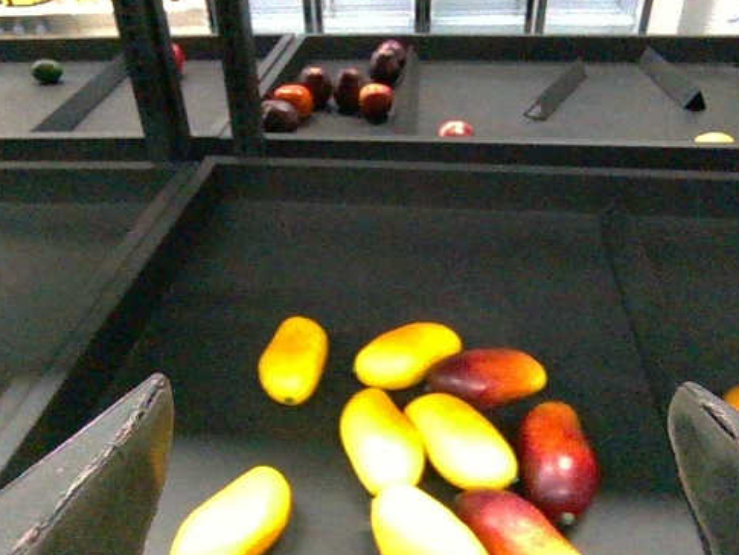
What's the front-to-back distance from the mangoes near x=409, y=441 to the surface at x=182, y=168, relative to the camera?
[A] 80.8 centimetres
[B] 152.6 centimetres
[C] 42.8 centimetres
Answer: C
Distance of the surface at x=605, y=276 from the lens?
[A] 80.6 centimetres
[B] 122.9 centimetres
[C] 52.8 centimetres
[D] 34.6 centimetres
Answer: A
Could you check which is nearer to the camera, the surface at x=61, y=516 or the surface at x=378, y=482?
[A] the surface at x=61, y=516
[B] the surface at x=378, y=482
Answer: A
